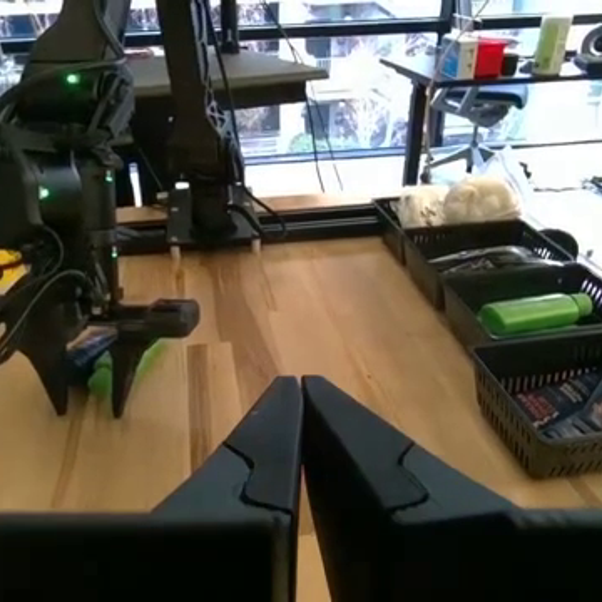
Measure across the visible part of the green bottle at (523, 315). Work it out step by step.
Physical size ~ 10.3 cm
Edge pixels: (481, 322), (592, 305)
Size in pixels = sqrt((592 - 481)**2 + (322 - 305)**2) = 112 px
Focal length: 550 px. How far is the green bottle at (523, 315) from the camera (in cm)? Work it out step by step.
Depth = focal length * physical size / size in pixels = 550 * 10.3 / 112 = 50.6 cm
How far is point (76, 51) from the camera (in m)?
0.393
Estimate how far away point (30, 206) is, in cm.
33.3
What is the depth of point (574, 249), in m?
0.649
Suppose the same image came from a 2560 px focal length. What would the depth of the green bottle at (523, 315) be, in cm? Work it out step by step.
Depth = focal length * physical size / size in pixels = 2560 * 10.3 / 112 = 235.4 cm
